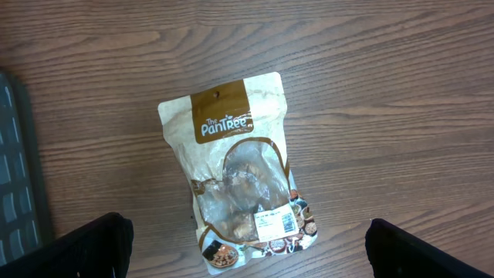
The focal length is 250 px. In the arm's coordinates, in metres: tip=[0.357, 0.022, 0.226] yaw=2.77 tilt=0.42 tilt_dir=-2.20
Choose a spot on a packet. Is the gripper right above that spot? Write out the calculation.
Packet: pixel (224, 133)
Spot straight below the gripper: (228, 159)
Offset right in the picture ≈ -0.005 m
Offset up in the picture ≈ 0.029 m
Picture right, in the arm's axes = (cos(yaw), sin(yaw)) = (cos(2.77), sin(2.77)) = (-0.932, 0.363)
Picture up, in the arm's axes = (-sin(yaw), cos(yaw)) = (-0.363, -0.932)
Move = offset right × picture right + offset up × picture up = -0.005 × (-0.932, 0.363) + 0.029 × (-0.363, -0.932) = (-0.006, -0.029) m
New position = tip + move = (0.357, 0.022) + (-0.006, -0.029) = (0.351, -0.007) m
Distance to move = √((-0.006)² + (-0.029)²) = 0.030 m
Lined up (within 0.02 m)? 0.030 ≥ 0.02, so no
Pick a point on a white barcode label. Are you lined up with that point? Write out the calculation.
White barcode label: pixel (275, 221)
Spot straight below the gripper: (228, 159)
Offset right in the picture ≈ 0.056 m
Offset up in the picture ≈ -0.075 m
Picture right, in the arm's axes = (cos(yaw), sin(yaw)) = (cos(2.77), sin(2.77)) = (-0.932, 0.363)
Picture up, in the arm's axes = (-sin(yaw), cos(yaw)) = (-0.363, -0.932)
Move = offset right × picture right + offset up × picture up = 0.056 × (-0.932, 0.363) + (-0.075) × (-0.363, -0.932) = (-0.025, 0.090) m
New position = tip + move = (0.357, 0.022) + (-0.025, 0.090) = (0.332, 0.112) m
Distance to move = √((-0.025)² + 0.090²) = 0.093 m
Lined up (within 0.02 m)? 0.093 ≥ 0.02, so no
